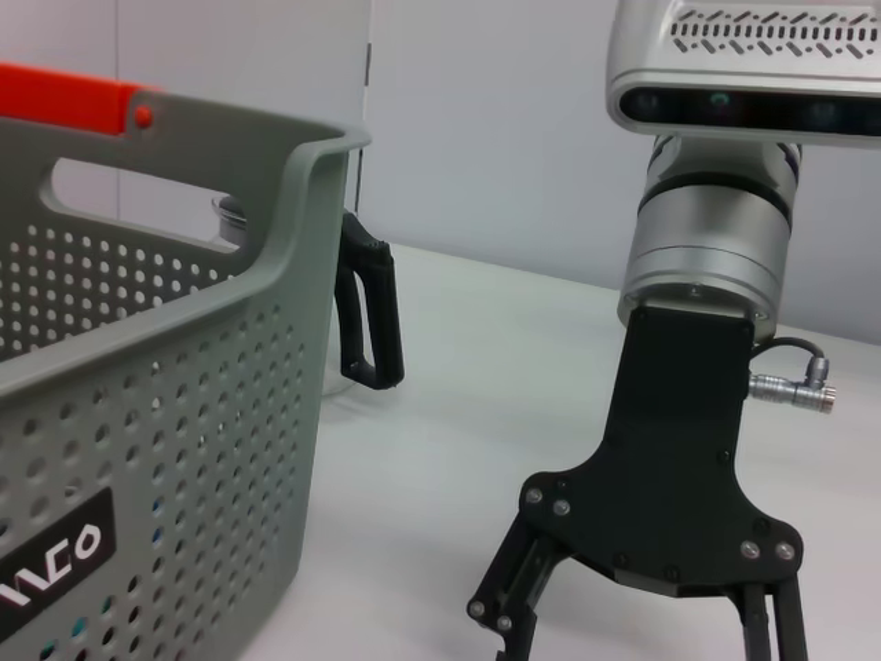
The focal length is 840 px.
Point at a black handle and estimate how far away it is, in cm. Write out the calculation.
Position in the image: (365, 255)
Edges: (359, 223), (374, 388)
Size in the image = √((374 − 359)² + (388 − 223)²) = 166 px
Real size ≈ 10.0 cm
Distance = focal length × real size ÷ size in the image = 840 × 10.0 ÷ 166 = 50.6 cm
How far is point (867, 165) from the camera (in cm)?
77.1
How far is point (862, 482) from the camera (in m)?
0.52
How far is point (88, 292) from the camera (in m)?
0.39
